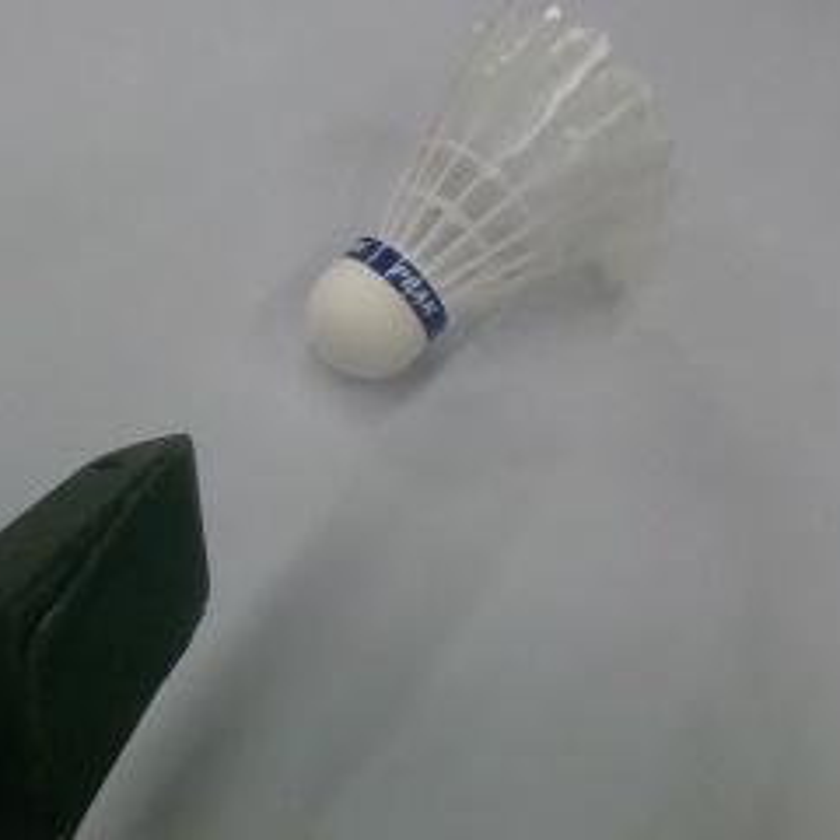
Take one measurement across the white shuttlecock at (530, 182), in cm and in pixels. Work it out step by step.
Actual size ~ 7.3 cm
Endpoints: (411, 363), (612, 60)
Size in the image = sqrt((612 - 411)**2 + (363 - 60)**2) = 364 px
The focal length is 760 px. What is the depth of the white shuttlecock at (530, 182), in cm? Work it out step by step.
Depth = focal length * actual size / size in the image = 760 * 7.3 / 364 = 15.2 cm
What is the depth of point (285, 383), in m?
0.161
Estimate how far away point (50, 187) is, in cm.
17.1
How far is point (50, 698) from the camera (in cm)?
6.2
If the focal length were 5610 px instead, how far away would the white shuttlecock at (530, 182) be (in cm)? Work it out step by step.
Depth = focal length * actual size / size in the image = 5610 * 7.3 / 364 = 112.5 cm
